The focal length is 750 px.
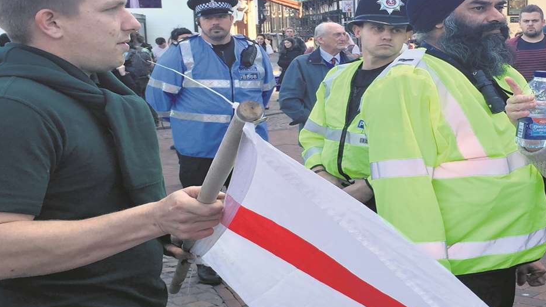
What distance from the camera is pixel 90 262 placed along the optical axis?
1733 mm

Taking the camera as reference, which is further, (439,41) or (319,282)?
(439,41)

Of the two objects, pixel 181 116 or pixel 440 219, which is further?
pixel 181 116

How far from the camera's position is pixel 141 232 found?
5.57 feet

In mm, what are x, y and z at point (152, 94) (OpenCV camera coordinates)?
(-869, -437, 5713)

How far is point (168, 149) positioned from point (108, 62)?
1136 cm

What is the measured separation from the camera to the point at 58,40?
6.08ft

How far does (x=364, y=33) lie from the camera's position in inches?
165

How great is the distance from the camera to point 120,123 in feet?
6.15

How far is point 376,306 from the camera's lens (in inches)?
68.5

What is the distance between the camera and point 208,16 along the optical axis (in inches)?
221

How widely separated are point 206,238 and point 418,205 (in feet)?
2.79

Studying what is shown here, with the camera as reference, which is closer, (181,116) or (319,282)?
(319,282)

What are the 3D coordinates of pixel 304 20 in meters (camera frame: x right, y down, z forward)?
(3.23, -13.35, 75.58)

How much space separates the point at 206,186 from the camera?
1.63 m

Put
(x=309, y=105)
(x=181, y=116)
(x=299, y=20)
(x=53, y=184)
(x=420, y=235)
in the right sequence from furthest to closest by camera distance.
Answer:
(x=299, y=20) > (x=309, y=105) > (x=181, y=116) > (x=420, y=235) > (x=53, y=184)

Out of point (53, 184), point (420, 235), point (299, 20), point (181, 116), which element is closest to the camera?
point (53, 184)

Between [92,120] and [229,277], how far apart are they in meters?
0.50

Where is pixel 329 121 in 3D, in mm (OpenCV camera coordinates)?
(312, -179, 4125)

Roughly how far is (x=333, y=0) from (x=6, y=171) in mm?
68989

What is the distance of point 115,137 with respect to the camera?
1868 mm

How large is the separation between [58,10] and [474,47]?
1.52 metres

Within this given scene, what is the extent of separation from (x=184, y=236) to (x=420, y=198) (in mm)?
994
